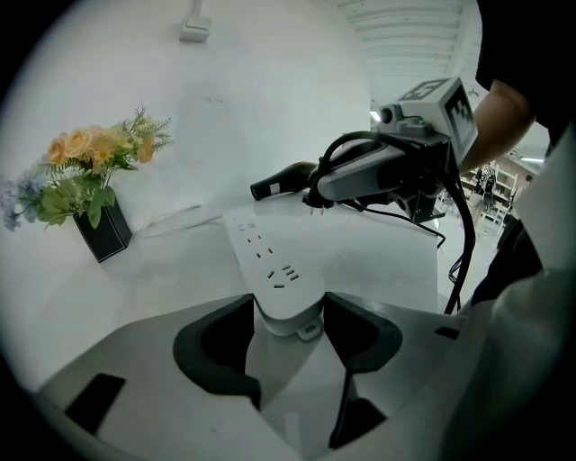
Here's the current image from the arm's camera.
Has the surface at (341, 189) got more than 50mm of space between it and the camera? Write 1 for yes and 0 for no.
1
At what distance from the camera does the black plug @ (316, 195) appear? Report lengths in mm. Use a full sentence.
The black plug @ (316, 195) has a depth from the camera of 130mm.
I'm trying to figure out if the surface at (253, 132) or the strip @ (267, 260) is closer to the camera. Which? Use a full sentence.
Of the strip @ (267, 260) and the surface at (253, 132), the one nearer the lens is the strip @ (267, 260).
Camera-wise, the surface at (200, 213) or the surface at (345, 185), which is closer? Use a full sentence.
Checking the surface at (200, 213) against the surface at (345, 185), the one with less depth is the surface at (345, 185).
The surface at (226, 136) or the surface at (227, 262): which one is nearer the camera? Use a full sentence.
Depth-wise, of the surface at (226, 136) and the surface at (227, 262), the nearer is the surface at (227, 262).
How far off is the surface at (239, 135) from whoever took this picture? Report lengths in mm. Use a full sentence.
Measured from the camera, the surface at (239, 135) is 397mm away.
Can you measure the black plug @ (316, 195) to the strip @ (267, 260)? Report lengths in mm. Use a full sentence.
A straight line from the black plug @ (316, 195) to the strip @ (267, 260) would be 77mm long.
